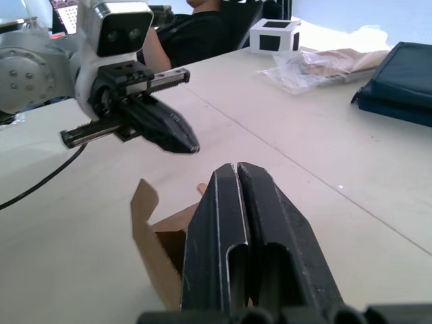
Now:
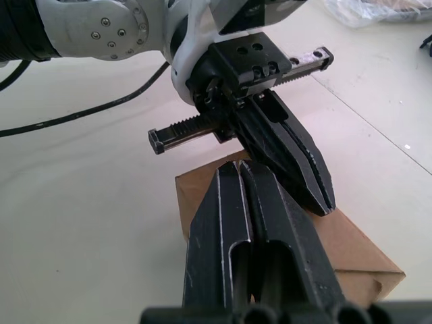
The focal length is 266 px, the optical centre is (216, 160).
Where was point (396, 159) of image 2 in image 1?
[332, 198]
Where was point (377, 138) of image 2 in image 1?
[316, 183]
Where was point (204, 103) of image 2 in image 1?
moved
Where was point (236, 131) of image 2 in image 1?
moved
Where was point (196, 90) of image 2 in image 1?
moved
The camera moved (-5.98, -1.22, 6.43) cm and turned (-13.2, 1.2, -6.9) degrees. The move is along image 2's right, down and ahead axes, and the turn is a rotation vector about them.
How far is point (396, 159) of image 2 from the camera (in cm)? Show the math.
Same point in image 1: (332, 198)
Lens distortion: small
Corrected for the turn = (332, 198) rotated by (13.2, -1.2, 6.9) degrees = (322, 150)
Shift in x = 322 - 396 = -74 px
Pixels from centre = 322 - 216 = 106 px
Depth = (focal length * move right - pixels from centre * move ahead) / shift = (266 * (-5.98) - 106 * 6.43) / (-74) = (-1590.68 - 681.58) / (-74) = -2272.26 / (-74) = 30.7 cm
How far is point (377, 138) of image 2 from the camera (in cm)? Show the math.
Same point in image 1: (316, 183)
Lens distortion: small
Corrected for the turn = (316, 183) rotated by (13.2, -1.2, 6.9) degrees = (310, 133)
Shift in x = 310 - 377 = -67 px
Pixels from centre = 310 - 216 = 94 px
Depth = (focal length * move right - pixels from centre * move ahead) / shift = (266 * (-5.98) - 94 * 6.43) / (-67) = (-1590.68 - 604.42) / (-67) = -2195.1 / (-67) = 32.8 cm
